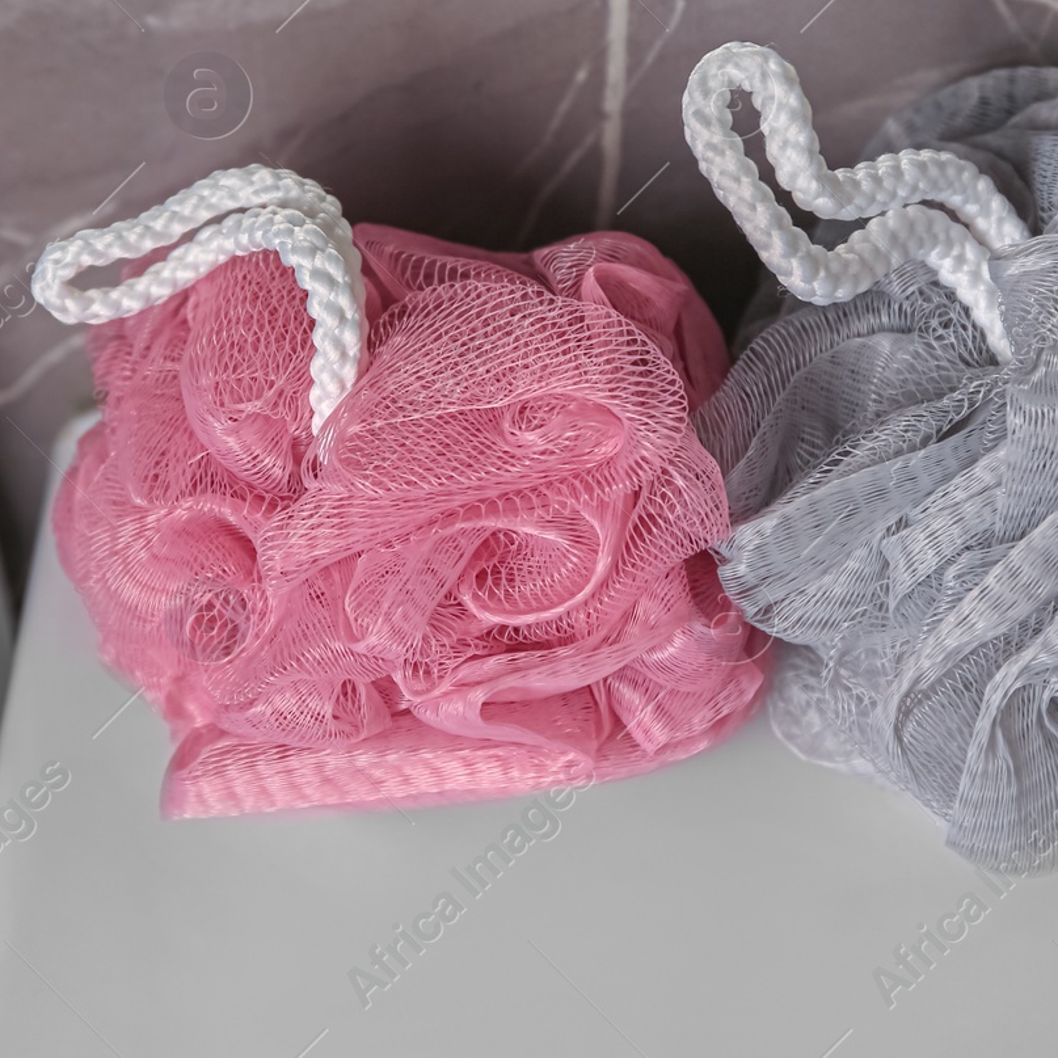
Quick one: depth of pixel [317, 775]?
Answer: 35.4 centimeters
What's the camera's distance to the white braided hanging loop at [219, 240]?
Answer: 34.1 centimeters
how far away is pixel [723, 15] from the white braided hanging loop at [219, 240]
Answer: 10.4 centimeters
